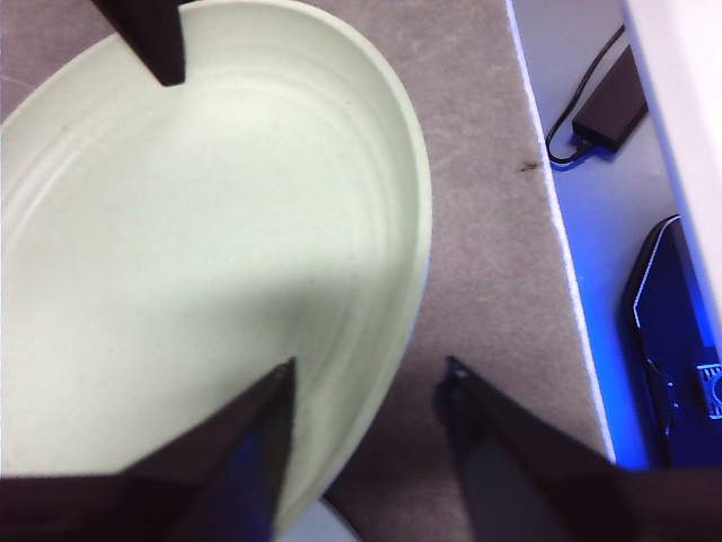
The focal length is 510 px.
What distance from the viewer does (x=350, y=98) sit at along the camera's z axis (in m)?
0.163

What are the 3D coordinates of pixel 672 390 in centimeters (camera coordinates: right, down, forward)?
(43.8, 17.1, 74.4)

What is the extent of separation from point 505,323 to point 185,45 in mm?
177

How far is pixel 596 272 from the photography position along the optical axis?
89.4 centimetres

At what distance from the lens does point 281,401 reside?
11.2cm

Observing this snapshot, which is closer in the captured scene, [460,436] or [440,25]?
[460,436]

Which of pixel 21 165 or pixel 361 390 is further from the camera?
pixel 21 165

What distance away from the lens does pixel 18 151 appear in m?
0.207

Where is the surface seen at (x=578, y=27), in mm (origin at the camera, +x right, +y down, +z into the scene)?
(392, -460, 969)

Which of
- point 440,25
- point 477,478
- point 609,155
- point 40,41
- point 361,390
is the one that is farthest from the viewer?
point 609,155

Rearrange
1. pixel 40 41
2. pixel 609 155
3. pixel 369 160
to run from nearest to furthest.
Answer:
pixel 369 160, pixel 40 41, pixel 609 155

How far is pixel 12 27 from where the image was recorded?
47.6 cm

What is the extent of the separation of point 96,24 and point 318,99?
352mm

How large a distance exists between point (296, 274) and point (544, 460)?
106 mm

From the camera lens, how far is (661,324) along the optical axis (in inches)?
30.22

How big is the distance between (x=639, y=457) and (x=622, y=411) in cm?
7.1

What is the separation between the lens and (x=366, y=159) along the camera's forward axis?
161 mm

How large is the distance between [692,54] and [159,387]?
0.865ft

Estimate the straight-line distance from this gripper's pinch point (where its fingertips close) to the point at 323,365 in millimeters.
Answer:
30

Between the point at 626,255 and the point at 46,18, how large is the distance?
863mm

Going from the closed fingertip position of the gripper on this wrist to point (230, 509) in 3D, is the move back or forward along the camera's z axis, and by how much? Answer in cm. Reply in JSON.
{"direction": "back", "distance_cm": 4.6}

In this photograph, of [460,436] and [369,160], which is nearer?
[460,436]

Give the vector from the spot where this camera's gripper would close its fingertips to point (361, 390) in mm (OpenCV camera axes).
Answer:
(-2, 5, 6)

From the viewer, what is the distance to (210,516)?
0.258ft

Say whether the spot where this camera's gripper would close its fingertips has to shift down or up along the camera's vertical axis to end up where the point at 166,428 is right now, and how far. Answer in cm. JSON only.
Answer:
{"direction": "down", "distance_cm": 2.4}

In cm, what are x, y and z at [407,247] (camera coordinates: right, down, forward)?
(1.0, -0.6, 13.6)

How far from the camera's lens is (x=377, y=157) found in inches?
6.18
